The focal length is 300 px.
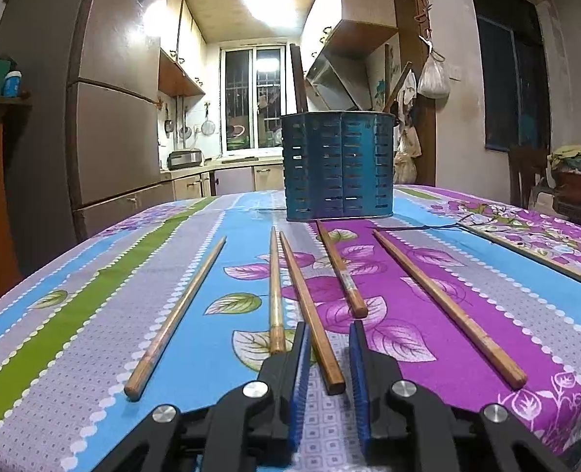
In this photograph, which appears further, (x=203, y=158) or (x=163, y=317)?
(x=203, y=158)

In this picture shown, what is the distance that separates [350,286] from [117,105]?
97.0 cm

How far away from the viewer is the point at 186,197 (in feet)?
5.931

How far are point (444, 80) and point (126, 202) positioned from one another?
1505 millimetres

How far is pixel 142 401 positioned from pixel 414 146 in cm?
159.0

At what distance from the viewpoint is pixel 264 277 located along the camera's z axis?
21.4 centimetres

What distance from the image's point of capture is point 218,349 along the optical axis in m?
0.131

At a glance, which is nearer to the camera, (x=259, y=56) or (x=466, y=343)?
(x=466, y=343)

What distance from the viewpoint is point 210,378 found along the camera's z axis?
0.363 ft

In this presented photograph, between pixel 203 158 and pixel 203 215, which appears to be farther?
pixel 203 158

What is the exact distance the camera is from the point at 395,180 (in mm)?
1550

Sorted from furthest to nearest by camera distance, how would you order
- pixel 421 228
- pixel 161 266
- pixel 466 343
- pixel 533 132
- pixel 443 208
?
pixel 533 132 → pixel 443 208 → pixel 421 228 → pixel 161 266 → pixel 466 343

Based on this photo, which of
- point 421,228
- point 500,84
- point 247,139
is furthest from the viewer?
point 247,139

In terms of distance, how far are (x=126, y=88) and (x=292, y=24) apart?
264.8 cm

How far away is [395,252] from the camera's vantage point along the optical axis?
0.230 metres

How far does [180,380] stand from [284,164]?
0.317 metres

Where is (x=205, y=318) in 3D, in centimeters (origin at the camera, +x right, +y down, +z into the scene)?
(-5.0, 4.6, 16.1)

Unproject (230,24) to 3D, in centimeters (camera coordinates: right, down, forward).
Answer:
(-70.8, -224.7, 254.6)

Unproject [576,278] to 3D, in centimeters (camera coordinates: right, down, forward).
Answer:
(21.9, 2.7, 14.9)

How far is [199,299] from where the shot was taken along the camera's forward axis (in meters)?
0.187

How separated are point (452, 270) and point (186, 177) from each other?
6.101 feet

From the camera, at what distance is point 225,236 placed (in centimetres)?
32.0

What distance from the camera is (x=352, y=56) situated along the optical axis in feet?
6.697
